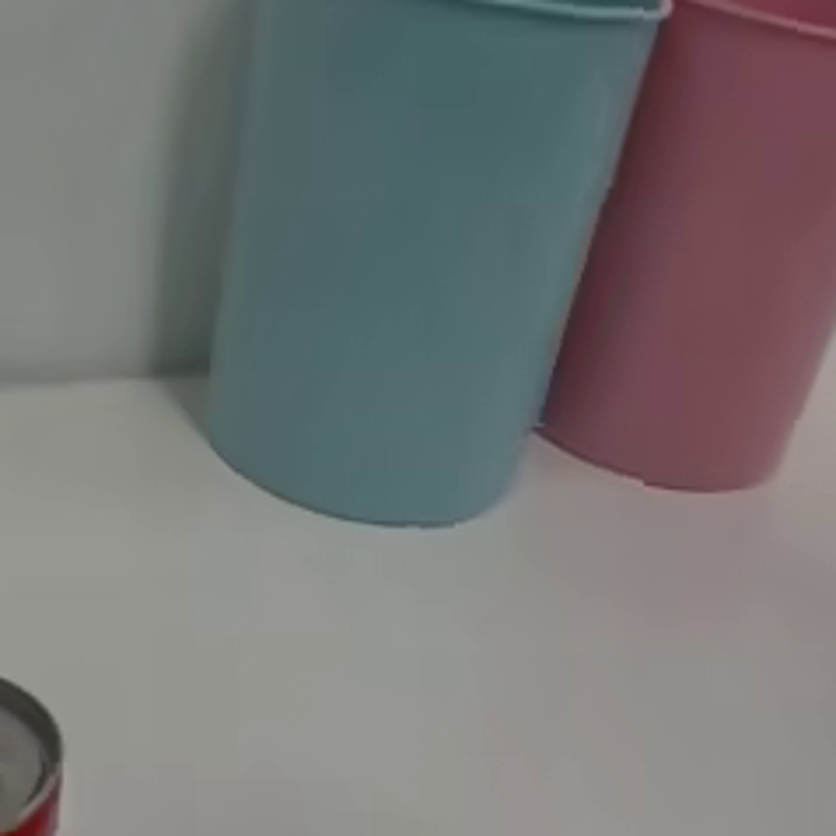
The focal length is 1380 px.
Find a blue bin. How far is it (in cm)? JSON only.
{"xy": [424, 166], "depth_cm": 51.7}
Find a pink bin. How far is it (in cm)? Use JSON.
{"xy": [757, 159], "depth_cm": 58.7}
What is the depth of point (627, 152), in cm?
61.6
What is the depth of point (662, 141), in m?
0.60
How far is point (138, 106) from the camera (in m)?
0.59
